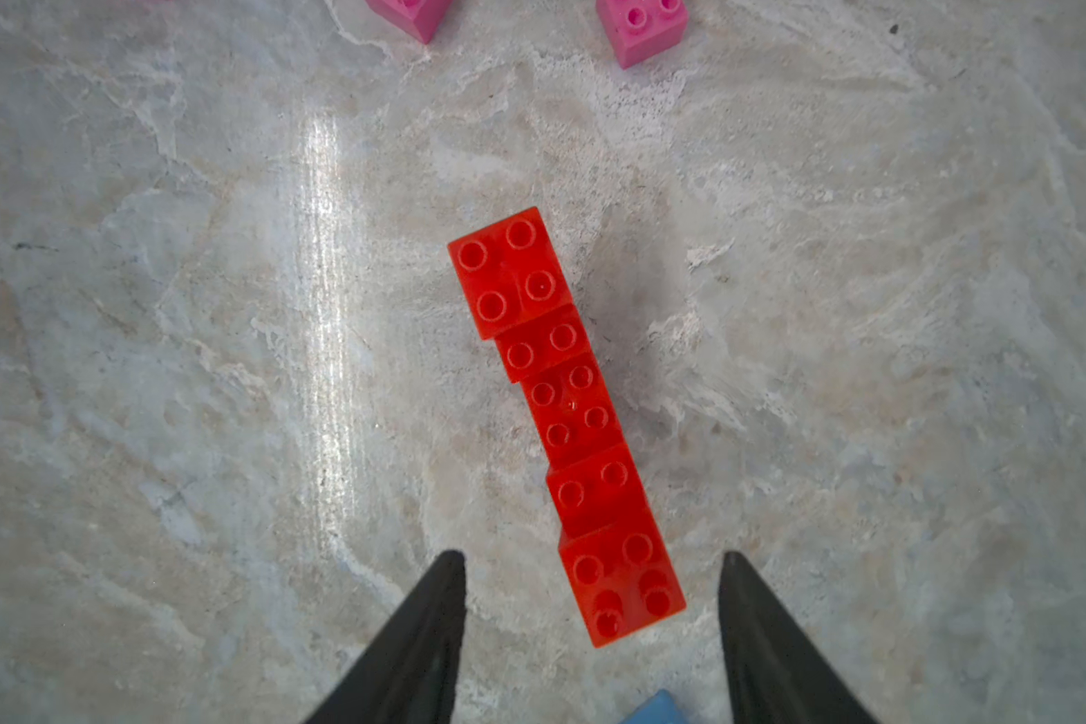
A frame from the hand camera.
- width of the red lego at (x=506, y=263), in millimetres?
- 31 millimetres
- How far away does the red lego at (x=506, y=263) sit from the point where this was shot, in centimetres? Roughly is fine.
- 15 centimetres
